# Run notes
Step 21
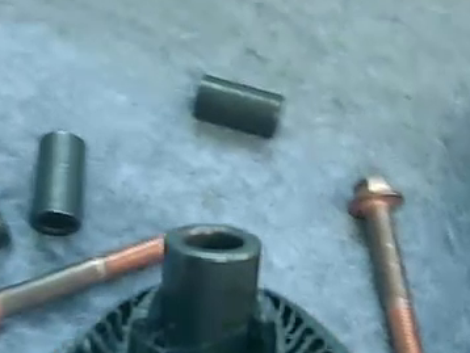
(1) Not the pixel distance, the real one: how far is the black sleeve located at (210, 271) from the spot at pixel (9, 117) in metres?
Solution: 0.162 meters
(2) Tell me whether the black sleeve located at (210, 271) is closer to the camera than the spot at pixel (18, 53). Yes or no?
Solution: Yes
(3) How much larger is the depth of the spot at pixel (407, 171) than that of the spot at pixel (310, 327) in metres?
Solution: 0.128 meters
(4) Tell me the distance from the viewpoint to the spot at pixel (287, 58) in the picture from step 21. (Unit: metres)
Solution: 0.268 meters
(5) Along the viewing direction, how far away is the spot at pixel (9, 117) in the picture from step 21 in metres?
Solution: 0.240 meters
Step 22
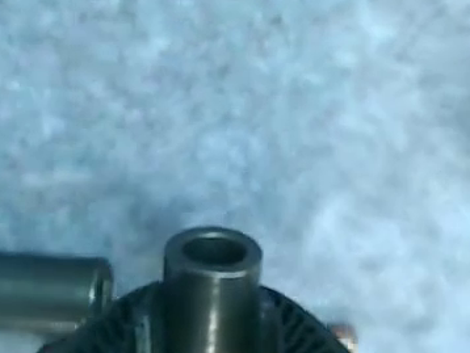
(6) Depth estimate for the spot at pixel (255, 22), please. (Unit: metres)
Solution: 0.112 meters
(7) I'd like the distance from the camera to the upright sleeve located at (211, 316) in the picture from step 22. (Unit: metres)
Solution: 0.108 meters
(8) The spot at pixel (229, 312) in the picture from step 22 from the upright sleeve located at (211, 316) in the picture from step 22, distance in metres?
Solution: 0.003 meters
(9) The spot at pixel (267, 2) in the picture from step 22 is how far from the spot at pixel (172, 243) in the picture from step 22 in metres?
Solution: 0.049 meters
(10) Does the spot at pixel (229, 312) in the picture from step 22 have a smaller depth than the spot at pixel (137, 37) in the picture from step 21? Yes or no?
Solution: Yes
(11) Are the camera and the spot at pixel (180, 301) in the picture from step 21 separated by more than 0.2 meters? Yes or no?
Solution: No
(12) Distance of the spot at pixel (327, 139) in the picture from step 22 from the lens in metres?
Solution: 0.121 meters
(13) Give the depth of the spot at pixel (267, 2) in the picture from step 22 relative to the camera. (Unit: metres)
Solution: 0.110 meters
